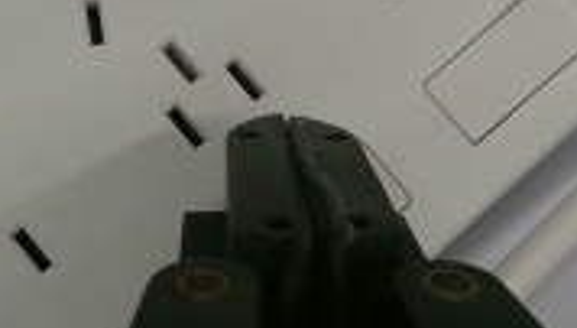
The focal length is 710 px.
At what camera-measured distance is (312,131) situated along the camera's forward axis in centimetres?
9.8

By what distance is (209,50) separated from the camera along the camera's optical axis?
0.389ft

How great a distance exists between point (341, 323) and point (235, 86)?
0.170 ft

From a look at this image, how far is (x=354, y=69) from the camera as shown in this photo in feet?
0.400

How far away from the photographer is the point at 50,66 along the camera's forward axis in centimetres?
11.4

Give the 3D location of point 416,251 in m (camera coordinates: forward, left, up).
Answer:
(0.081, -0.014, -0.010)

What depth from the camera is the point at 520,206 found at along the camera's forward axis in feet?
0.481

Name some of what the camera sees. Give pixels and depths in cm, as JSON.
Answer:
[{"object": "power strip", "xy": [85, 92], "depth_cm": 11.4}]

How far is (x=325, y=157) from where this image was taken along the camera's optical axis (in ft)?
0.301

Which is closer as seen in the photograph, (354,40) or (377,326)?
(377,326)

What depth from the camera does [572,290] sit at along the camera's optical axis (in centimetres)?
14.6

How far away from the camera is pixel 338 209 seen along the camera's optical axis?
0.082 m

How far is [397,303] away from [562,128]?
6.7 centimetres

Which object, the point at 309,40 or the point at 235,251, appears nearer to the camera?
the point at 235,251

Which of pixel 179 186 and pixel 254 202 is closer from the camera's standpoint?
pixel 254 202

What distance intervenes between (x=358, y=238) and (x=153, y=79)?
0.176 ft

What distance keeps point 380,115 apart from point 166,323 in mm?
65

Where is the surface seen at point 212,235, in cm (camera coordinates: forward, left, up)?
(8.9, 1.0, -0.9)
